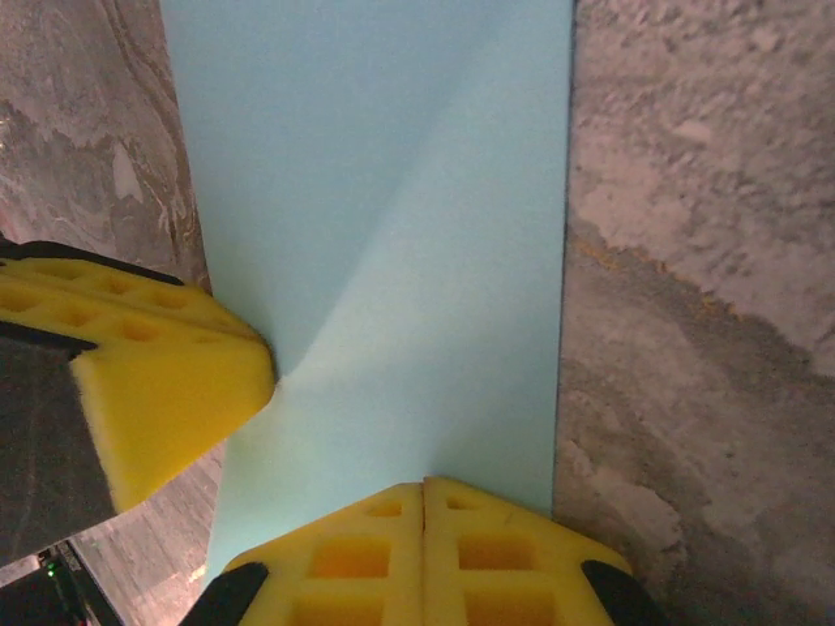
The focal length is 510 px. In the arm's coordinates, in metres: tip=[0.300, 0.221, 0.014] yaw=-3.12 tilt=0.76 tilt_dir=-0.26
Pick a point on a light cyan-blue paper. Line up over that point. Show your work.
Light cyan-blue paper: pixel (379, 144)
Spot straight below the gripper: (433, 500)
Error right in the image ≈ -0.008 m
Error up in the image ≈ 0.064 m
Image right, in the arm's axes = (cos(yaw), sin(yaw)) = (cos(-3.12), sin(-3.12)) = (-1.000, -0.022)
Image up, in the arm's axes = (-sin(yaw), cos(yaw)) = (0.022, -1.000)
Move = error right × image right + error up × image up = -0.008 × (-1.000, -0.022) + 0.064 × (0.022, -1.000) = (0.009, -0.064) m
Target = tip + move = (0.300, 0.221) + (0.009, -0.064) = (0.309, 0.157) m
Length of the move = √(0.009² + (-0.064)²) = 0.065 m
Lined up before the move (within 0.02 m)? 0.065 ≥ 0.02, so no
